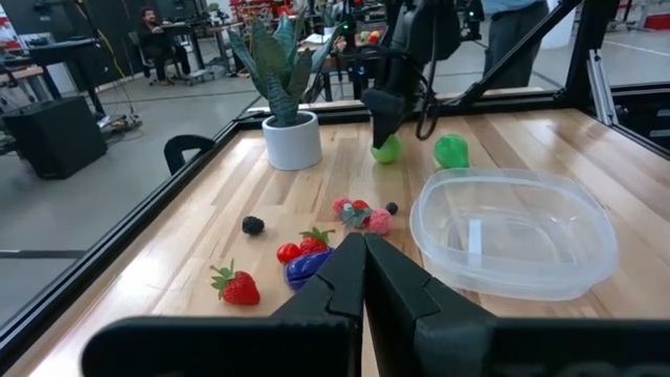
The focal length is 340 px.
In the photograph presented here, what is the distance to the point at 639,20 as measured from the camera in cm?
439.3

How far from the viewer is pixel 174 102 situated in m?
4.71

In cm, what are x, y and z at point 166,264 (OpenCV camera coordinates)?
(-19.1, 8.1, 37.7)

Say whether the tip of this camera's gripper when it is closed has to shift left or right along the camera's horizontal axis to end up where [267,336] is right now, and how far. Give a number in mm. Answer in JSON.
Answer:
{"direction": "left", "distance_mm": 17}

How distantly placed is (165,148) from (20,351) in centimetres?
44.2

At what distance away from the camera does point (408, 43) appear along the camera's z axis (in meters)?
0.48

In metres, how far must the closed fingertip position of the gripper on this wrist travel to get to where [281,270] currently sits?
0.26

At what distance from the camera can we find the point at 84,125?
10.439 ft

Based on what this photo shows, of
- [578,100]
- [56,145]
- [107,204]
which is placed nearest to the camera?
[578,100]

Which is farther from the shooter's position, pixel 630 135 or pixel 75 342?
pixel 630 135

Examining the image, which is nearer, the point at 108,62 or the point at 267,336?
the point at 267,336

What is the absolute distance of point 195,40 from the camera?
4.64 metres

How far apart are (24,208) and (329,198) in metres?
3.15

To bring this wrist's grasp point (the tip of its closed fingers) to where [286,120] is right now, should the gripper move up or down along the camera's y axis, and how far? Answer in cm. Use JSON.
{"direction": "up", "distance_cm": 13.8}

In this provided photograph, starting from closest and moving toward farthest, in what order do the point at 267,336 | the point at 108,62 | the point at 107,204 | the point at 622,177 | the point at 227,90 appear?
the point at 267,336, the point at 622,177, the point at 107,204, the point at 108,62, the point at 227,90

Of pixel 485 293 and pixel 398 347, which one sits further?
pixel 485 293

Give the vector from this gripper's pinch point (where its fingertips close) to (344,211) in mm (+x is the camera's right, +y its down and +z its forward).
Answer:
(-1, 4, 306)

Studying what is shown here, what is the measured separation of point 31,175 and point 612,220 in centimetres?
411.3

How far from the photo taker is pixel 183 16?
14.662 ft

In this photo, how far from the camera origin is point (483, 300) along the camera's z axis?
0.29m

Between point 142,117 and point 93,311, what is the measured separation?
463.1 centimetres

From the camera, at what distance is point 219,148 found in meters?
0.68

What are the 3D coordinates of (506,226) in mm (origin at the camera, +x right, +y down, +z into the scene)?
(187, 38, 374)

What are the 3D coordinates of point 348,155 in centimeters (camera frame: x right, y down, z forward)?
(1.8, -6.4, 59.3)

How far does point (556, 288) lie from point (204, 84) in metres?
5.91

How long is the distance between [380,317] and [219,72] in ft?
19.28

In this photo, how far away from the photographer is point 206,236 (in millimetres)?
412
